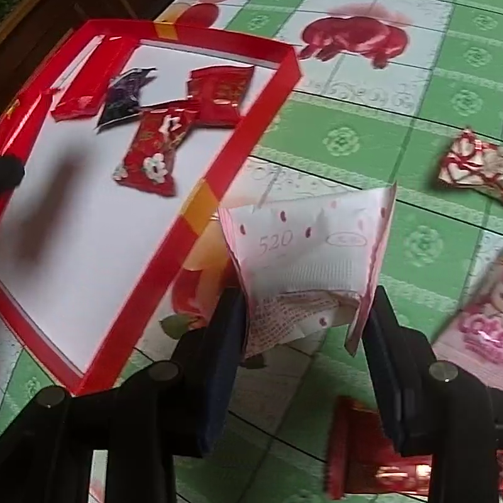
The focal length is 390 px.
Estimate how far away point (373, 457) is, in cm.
13.6
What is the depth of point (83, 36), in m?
0.341
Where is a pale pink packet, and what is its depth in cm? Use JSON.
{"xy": [308, 259], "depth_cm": 10.9}
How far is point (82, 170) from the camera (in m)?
0.268
